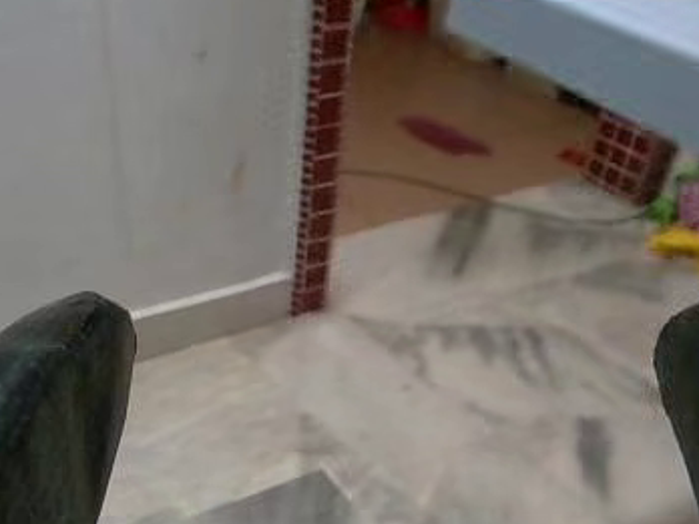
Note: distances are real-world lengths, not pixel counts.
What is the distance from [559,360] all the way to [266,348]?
0.469 m

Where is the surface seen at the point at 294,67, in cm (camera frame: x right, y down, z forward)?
(-7.9, -27.3, 114.8)

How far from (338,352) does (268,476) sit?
282mm

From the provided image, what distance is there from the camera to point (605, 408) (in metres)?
1.227

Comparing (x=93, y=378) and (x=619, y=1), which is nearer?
(x=93, y=378)

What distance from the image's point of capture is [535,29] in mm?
444

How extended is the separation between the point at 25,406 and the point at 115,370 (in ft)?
0.085

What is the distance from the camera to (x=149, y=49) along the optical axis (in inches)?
40.01

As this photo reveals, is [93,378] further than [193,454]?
No

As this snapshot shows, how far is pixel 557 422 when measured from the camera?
3.907ft

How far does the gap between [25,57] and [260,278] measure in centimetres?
50.2

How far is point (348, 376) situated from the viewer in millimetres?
1237

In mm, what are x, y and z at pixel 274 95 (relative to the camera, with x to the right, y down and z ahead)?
(-108, -236, 1156)

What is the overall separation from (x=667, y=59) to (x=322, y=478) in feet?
2.600

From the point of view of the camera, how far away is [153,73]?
103.5 cm

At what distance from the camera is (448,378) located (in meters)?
1.255

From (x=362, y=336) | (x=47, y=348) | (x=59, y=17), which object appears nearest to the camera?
(x=47, y=348)

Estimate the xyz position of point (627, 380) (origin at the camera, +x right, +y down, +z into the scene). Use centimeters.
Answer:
(43.6, 18.7, 129.2)

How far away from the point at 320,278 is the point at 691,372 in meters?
1.245

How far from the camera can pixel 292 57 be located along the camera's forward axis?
1.141 metres

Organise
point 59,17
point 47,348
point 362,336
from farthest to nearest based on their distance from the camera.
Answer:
point 362,336
point 59,17
point 47,348

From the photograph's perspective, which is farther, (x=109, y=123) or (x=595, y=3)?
(x=109, y=123)

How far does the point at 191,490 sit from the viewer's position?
1019 mm
